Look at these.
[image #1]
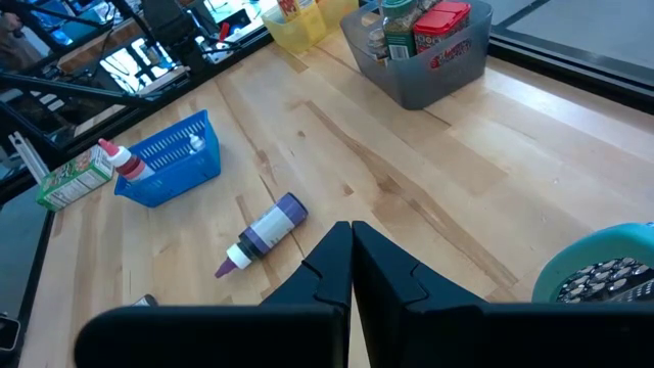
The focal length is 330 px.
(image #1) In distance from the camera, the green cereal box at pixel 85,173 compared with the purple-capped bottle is farther.
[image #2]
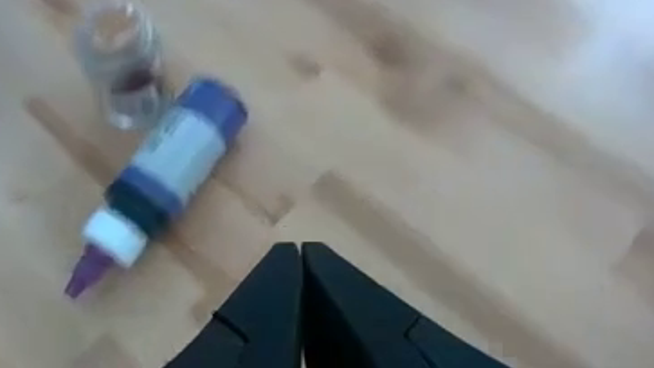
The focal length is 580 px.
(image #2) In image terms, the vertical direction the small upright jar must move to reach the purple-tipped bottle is down.
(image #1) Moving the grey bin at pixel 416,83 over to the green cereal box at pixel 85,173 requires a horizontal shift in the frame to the left.
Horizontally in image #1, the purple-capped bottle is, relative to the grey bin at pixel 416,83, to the left.
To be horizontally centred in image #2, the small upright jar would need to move right.
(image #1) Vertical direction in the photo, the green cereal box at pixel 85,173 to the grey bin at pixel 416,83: up.
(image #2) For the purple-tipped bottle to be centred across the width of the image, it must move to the right.
